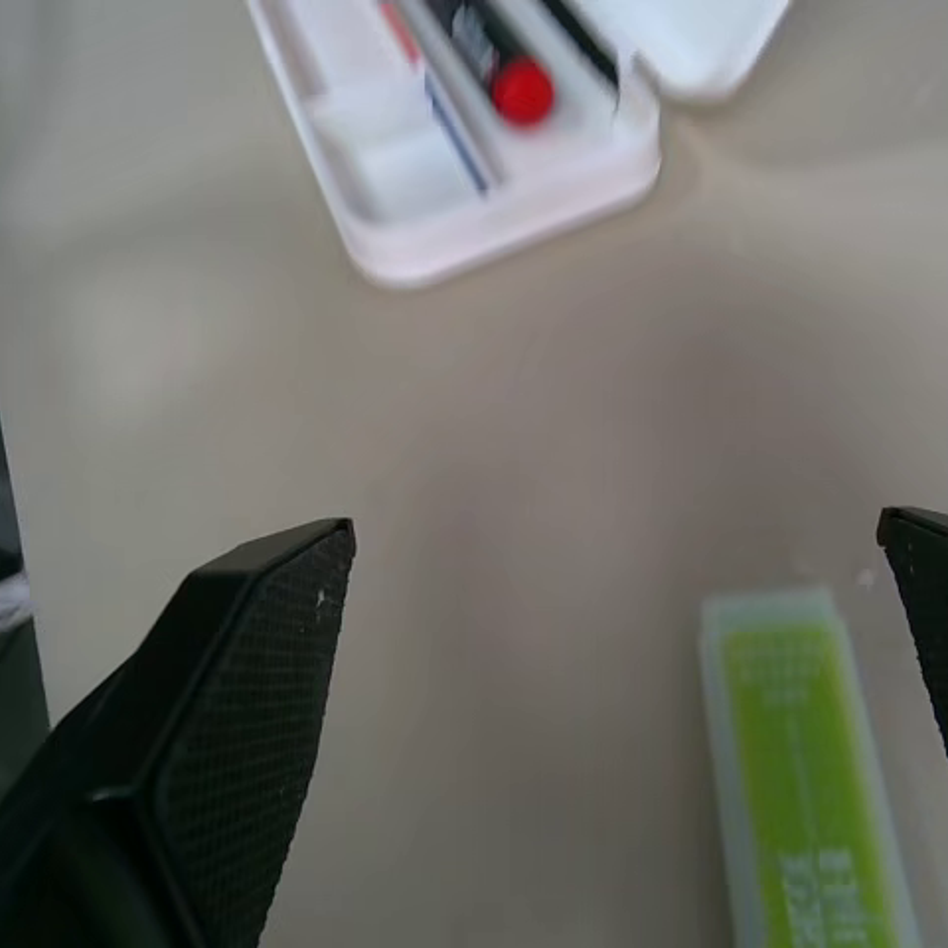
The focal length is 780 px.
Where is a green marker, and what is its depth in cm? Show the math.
Position in the image: (806, 771)
Edges: (715, 785), (880, 764)
Span in pixels = sqrt((880 - 715)^2 + (785 - 764)^2) = 166 px
Real span: about 2.7 cm
Distance = focal length * real span / span in pixels = 780 * 2.7 / 166 = 12.7 cm
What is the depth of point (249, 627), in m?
0.07
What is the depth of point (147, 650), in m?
0.07
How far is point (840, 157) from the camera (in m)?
0.20
